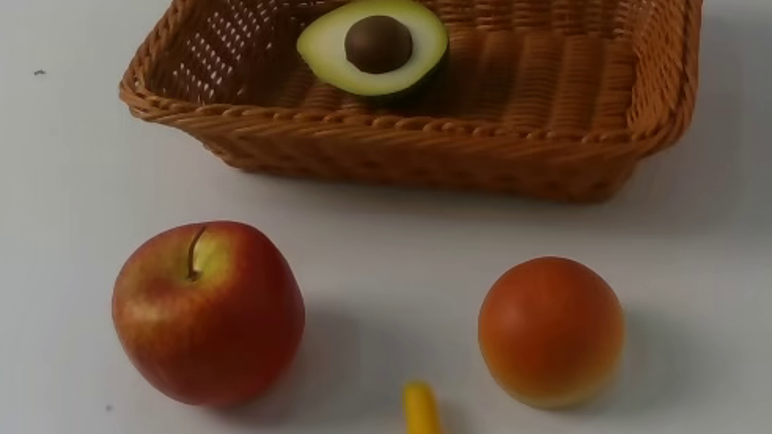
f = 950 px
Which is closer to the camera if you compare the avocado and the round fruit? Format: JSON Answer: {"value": "round fruit"}
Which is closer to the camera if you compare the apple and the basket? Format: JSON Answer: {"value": "apple"}
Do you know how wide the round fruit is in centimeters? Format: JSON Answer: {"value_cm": 6.4}
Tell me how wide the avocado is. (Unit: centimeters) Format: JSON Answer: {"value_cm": 8.2}
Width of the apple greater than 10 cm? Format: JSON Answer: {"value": false}
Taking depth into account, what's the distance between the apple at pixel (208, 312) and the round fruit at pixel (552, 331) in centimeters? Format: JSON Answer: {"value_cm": 14.2}
